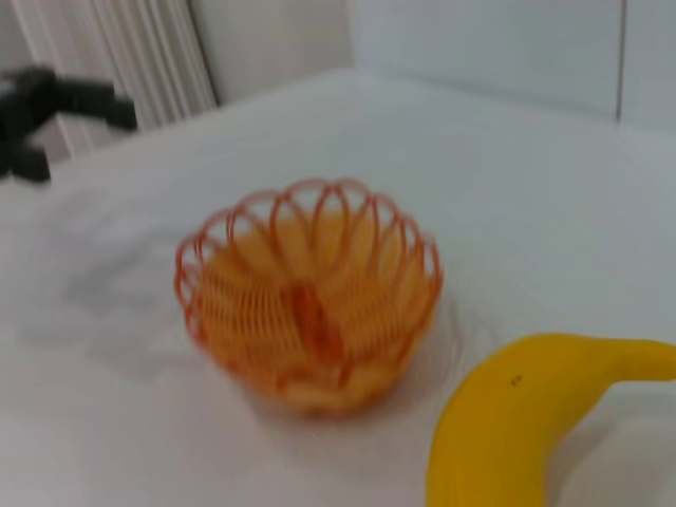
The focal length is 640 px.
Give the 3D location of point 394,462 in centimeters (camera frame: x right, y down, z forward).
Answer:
(2.2, 9.1, 28.1)

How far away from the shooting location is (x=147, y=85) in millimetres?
1824

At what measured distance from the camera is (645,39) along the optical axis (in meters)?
0.502

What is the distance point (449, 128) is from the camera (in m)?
0.621

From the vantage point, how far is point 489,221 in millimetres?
447

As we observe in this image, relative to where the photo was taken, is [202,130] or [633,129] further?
[202,130]

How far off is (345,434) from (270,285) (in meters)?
0.118

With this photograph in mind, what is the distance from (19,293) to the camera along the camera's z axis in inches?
19.00

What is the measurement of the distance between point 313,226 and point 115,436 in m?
0.165

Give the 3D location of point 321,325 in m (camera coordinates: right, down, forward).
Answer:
(-0.013, 0.039, 0.348)

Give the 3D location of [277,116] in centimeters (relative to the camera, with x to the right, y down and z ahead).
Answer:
(-8.0, -16.4, 75.9)

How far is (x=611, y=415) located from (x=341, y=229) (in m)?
0.187

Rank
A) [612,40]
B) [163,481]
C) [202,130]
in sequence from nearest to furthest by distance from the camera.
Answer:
[163,481], [612,40], [202,130]

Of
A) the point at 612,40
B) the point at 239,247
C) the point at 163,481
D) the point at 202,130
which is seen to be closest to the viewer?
the point at 163,481

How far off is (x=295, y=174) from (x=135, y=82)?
4.580 feet

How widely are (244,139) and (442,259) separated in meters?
0.360

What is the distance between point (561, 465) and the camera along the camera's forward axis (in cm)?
26.8

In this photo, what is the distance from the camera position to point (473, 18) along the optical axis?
2.190ft

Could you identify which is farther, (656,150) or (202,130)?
(202,130)

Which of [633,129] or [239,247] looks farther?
[633,129]

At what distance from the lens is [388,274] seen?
37.2cm

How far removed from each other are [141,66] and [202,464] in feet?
5.563

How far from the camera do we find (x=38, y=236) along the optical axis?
1.876ft
